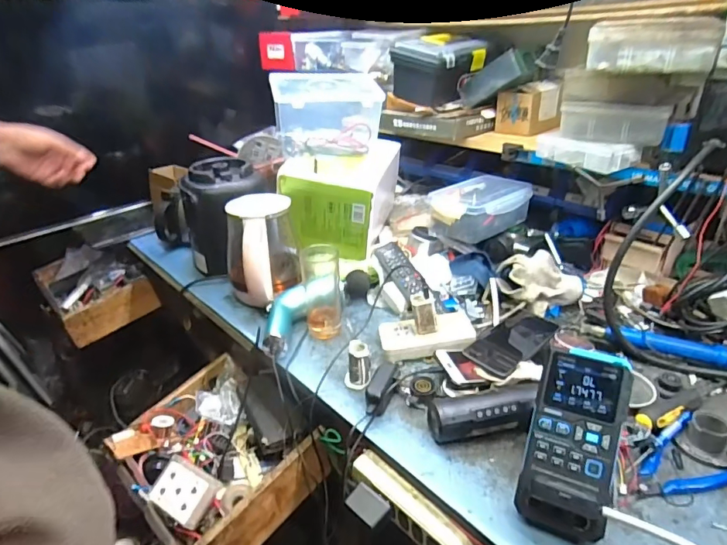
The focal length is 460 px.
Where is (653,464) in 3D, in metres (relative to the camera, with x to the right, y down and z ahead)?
(0.338, 0.223, 0.540)

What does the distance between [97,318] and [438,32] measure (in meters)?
1.098

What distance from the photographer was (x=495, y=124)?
1026mm

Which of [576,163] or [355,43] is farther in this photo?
[355,43]

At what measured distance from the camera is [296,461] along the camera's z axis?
0.701 meters

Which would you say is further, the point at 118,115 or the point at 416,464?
the point at 118,115

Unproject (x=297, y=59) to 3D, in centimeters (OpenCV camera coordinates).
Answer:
(-19.0, -61.4, 133.8)

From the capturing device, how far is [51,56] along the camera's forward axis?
1868 millimetres

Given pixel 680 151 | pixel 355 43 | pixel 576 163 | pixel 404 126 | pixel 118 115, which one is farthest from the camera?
pixel 118 115

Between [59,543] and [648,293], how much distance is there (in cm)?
86.7

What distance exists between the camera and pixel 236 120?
5.749ft

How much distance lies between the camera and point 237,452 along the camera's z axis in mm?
758

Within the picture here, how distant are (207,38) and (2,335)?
124.3 centimetres

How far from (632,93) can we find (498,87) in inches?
11.84

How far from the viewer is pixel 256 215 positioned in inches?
32.49

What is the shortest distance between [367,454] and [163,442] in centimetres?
40.6

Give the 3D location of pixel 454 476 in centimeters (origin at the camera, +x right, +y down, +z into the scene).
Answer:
(10.8, 24.0, 54.5)

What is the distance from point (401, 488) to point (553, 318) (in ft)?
1.364

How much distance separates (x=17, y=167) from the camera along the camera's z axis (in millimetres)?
788

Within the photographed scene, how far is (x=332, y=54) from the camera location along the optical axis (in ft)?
4.233

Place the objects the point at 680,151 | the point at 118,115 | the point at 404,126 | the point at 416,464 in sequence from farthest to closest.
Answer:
the point at 118,115
the point at 404,126
the point at 680,151
the point at 416,464

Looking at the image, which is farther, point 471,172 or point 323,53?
point 323,53

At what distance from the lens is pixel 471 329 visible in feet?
2.409
